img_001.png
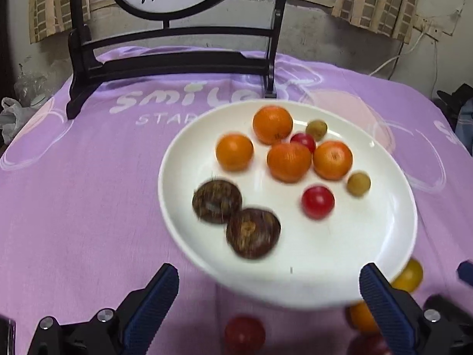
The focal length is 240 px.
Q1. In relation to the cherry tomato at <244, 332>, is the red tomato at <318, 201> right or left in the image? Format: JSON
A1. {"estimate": "right"}

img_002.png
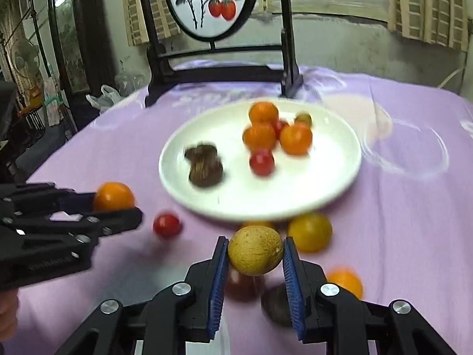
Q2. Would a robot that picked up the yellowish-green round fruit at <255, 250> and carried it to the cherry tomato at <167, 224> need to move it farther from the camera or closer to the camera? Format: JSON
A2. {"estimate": "farther"}

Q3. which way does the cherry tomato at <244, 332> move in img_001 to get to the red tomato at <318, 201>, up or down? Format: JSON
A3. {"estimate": "up"}

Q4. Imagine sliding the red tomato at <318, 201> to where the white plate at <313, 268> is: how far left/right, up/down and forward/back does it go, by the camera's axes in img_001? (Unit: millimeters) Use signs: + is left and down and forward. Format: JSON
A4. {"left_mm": 6, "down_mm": 55, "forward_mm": -15}

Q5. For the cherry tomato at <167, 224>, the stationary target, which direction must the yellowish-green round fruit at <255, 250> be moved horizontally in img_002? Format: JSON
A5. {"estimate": "left"}

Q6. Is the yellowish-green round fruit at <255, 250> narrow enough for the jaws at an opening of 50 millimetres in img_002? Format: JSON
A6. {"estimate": true}

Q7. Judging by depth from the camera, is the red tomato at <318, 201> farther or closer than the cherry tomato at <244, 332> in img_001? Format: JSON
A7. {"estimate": "farther"}

